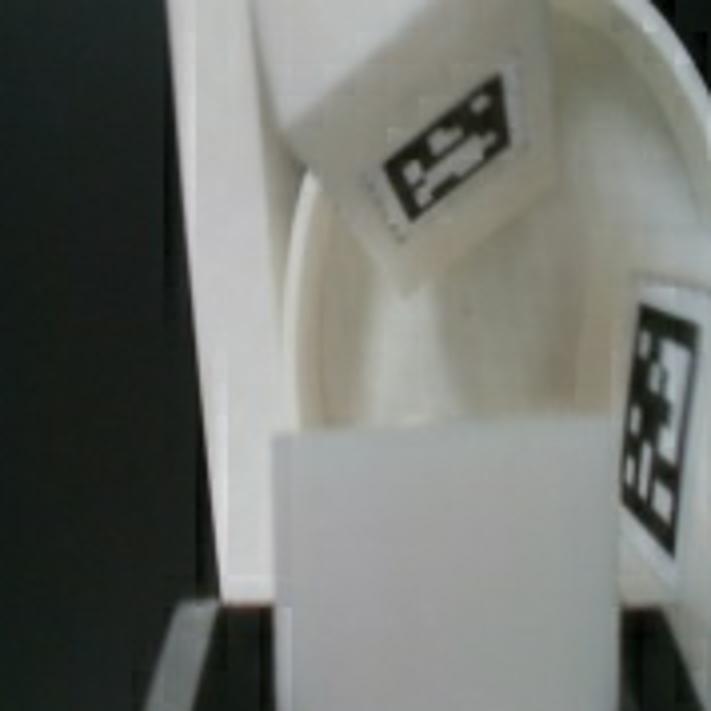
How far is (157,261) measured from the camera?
7.44 inches

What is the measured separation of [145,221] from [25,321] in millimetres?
45

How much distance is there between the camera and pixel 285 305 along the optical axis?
0.151 m

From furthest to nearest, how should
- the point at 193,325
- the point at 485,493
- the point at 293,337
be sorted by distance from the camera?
the point at 193,325, the point at 293,337, the point at 485,493

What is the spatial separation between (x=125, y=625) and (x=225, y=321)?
7.7cm

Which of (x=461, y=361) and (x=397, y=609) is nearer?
(x=397, y=609)

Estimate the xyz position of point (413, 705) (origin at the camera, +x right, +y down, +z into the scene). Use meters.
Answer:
(0.006, 0.022, 0.070)

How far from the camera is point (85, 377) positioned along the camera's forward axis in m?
0.197

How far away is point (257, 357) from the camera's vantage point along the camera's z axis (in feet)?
0.492

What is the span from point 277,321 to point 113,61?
8.0 cm

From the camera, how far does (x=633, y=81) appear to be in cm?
14.2

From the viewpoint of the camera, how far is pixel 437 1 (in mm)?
77

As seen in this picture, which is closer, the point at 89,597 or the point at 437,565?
the point at 437,565

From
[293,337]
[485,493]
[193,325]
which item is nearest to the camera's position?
[485,493]

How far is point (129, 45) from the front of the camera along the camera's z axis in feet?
0.616

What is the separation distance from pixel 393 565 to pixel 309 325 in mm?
82

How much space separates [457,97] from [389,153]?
0.038 ft

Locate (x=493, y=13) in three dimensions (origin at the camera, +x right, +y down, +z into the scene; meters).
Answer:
(0.019, -0.026, 0.084)

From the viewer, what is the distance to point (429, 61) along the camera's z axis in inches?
3.34

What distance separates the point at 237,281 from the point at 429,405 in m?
0.050

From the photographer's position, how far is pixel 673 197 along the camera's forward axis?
141 mm

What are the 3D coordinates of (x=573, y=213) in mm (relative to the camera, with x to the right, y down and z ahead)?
(52, -19, 148)

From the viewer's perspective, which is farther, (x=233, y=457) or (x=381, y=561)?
(x=233, y=457)
